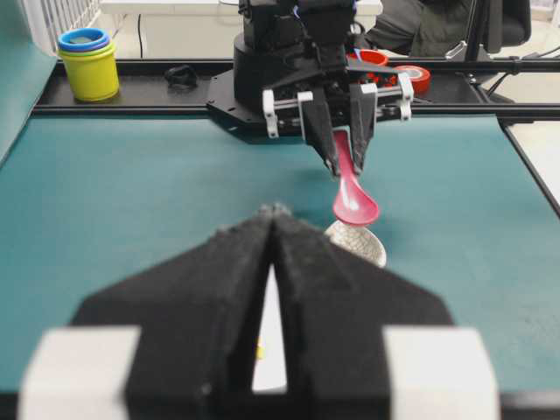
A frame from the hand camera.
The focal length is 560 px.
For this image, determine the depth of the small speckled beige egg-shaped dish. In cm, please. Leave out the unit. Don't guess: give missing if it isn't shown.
51.3
